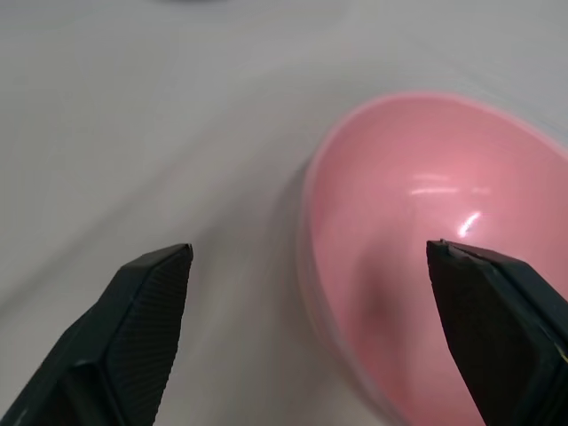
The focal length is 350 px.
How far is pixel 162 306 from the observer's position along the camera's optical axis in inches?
3.08

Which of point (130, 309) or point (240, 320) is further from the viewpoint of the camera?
point (240, 320)

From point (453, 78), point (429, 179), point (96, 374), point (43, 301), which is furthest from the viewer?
point (453, 78)

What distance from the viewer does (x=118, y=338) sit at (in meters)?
0.060

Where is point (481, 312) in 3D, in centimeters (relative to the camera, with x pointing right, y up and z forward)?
(4.2, -2.1, 7.3)

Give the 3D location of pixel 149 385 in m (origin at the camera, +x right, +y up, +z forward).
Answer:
(-0.026, -0.035, 0.070)

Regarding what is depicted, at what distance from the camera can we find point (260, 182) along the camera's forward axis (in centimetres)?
17.6

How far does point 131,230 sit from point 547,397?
0.145 m

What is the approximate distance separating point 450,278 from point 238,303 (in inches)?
3.30

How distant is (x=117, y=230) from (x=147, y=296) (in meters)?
0.090

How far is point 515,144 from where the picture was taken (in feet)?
0.561

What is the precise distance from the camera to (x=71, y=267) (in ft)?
0.453

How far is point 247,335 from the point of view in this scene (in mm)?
135

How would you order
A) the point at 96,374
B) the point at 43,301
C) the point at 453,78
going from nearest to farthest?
the point at 96,374
the point at 43,301
the point at 453,78

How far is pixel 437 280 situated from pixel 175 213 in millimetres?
112

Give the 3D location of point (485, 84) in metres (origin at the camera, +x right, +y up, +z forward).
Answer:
(0.170, 0.106, 0.285)

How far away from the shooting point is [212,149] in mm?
181

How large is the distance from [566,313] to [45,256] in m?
0.163

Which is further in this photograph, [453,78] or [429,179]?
[453,78]

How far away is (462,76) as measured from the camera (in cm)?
28.1

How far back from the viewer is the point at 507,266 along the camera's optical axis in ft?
0.236

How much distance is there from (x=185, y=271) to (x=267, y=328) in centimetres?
5.5

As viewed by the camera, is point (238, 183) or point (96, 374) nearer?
point (96, 374)
